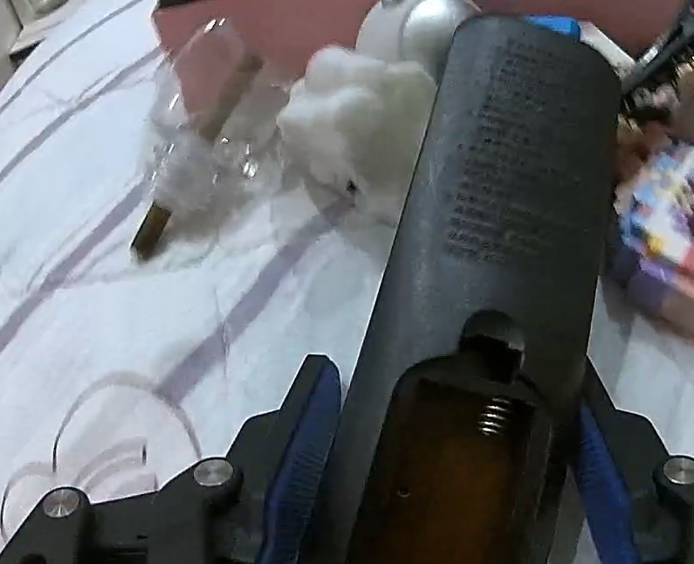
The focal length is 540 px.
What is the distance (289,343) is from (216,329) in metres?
0.02

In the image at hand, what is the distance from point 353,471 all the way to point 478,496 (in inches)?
0.81

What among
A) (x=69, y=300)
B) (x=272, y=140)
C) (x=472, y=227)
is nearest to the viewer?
(x=472, y=227)

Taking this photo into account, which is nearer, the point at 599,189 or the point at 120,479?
the point at 599,189

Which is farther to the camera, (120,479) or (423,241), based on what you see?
(120,479)

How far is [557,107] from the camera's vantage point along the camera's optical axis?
9.4 cm

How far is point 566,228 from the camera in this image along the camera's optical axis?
0.299ft

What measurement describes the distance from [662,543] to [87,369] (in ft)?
0.44

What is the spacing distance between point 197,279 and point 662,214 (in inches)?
4.80

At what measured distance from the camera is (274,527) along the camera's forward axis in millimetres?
72

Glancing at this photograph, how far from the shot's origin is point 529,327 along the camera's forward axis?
8.8cm

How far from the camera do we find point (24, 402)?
12.9cm

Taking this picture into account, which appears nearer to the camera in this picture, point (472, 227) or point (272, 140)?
point (472, 227)

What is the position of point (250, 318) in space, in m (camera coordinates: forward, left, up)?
(0.136, 0.025, -0.009)

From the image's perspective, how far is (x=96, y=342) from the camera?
0.450 ft

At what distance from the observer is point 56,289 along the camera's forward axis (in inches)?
5.87

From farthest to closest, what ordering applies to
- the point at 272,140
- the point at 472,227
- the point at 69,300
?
the point at 272,140, the point at 69,300, the point at 472,227

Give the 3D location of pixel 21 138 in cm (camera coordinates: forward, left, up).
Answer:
(19.6, 14.3, 5.6)

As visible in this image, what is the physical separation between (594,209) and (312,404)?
0.211ft

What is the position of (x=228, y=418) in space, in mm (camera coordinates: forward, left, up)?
(122, 28, -32)

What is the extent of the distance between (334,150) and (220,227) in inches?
1.77

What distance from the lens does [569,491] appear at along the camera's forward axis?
0.10m

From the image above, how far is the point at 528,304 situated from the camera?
8.8 cm
